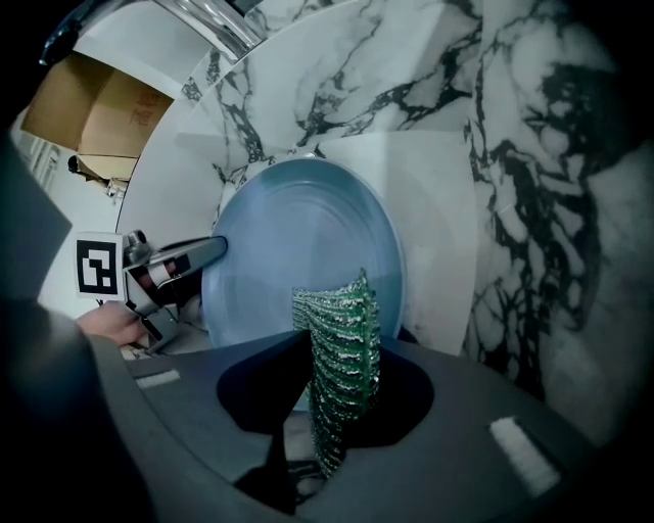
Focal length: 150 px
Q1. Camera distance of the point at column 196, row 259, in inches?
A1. approx. 6.2 inches

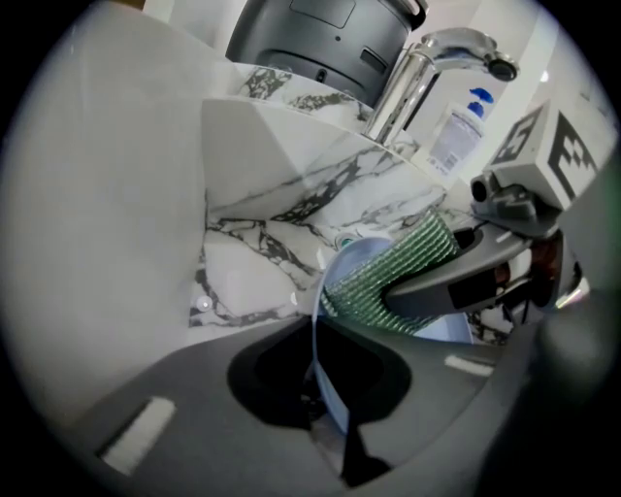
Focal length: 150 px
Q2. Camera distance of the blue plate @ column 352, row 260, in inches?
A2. approx. 6.3 inches

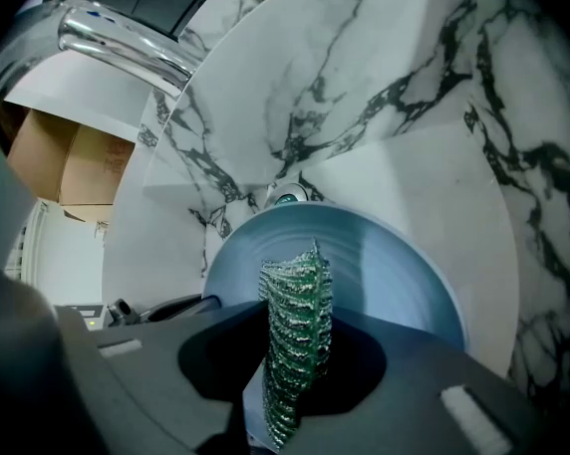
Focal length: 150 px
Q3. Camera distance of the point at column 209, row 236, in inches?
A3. approx. 10.4 inches

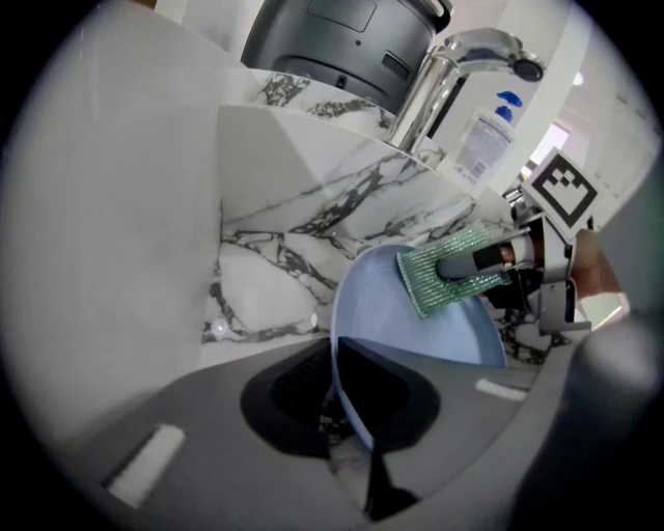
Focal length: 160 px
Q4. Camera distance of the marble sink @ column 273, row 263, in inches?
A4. approx. 6.1 inches

